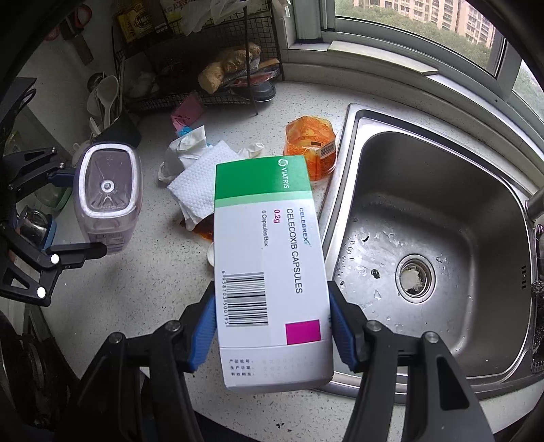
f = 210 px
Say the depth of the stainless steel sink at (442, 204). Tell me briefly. 34.5 cm.
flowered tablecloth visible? no
